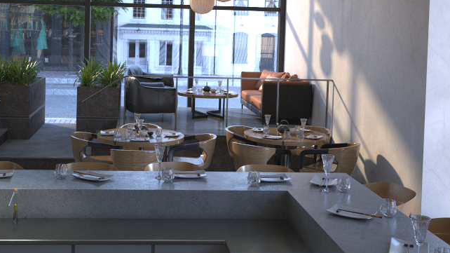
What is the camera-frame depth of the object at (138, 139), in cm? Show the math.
Edge pixels: (125, 139), (149, 139)
Physical span across the view ~ 28.6 cm
Span in pixels = 149 - 125 = 24 px
Focal length ~ 620 px
Depth = focal length * physical span / span in pixels = 620 * 28.6 / 24 = 738.8 cm
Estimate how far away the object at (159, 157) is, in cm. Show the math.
Edge pixels: (158, 142), (161, 179)
Physical span across the view ~ 24.9 cm
Span in pixels = sqrt((161 - 158)**2 + (179 - 142)**2) = 37 px
Depth = focal length * physical span / span in pixels = 620 * 24.9 / 37 = 417.2 cm
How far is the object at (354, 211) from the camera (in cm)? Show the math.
Edge pixels: (333, 205), (380, 218)
Physical span across the view ~ 26.9 cm
Span in pixels = sqrt((380 - 333)**2 + (218 - 205)**2) = 49 px
Depth = focal length * physical span / span in pixels = 620 * 26.9 / 49 = 340.4 cm
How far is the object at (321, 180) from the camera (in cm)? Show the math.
Edge pixels: (310, 180), (336, 182)
Physical span across the view ~ 17.6 cm
Span in pixels = sqrt((336 - 310)**2 + (182 - 180)**2) = 26 px
Depth = focal length * physical span / span in pixels = 620 * 17.6 / 26 = 419.7 cm
